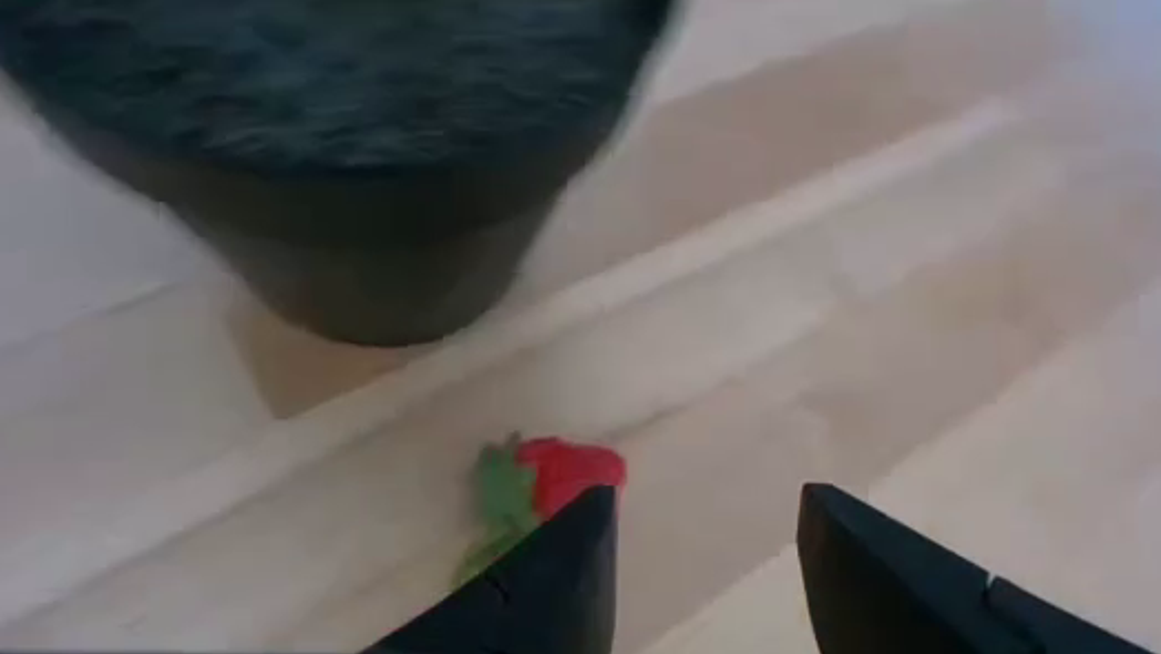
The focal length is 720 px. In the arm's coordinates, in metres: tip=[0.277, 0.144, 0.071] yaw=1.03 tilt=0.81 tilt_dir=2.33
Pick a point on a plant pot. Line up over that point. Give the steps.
Plant pot: at (357, 191)
Where the gripper would land: (574, 605)
Gap right in the image ~ -0.055 m
Gap up in the image ~ 0.046 m
Image right, in the arm's axes = (cos(yaw), sin(yaw)) = (cos(1.03), sin(1.03)) = (0.515, 0.857)
Image up, in the arm's axes = (-sin(yaw), cos(yaw)) = (-0.857, 0.515)
Move = gap right * image right + gap up * image up = -0.055 * (0.515, 0.857) + 0.046 * (-0.857, 0.515) = (-0.068, -0.023) m
New position = tip + move = (0.277, 0.144) + (-0.068, -0.023) = (0.209, 0.121) m
Distance to move = sqrt((-0.068)**2 + (-0.023)**2) = 0.072 m
Lined up to begin with (within 0.02 m)? 0.072 >= 0.02, so no
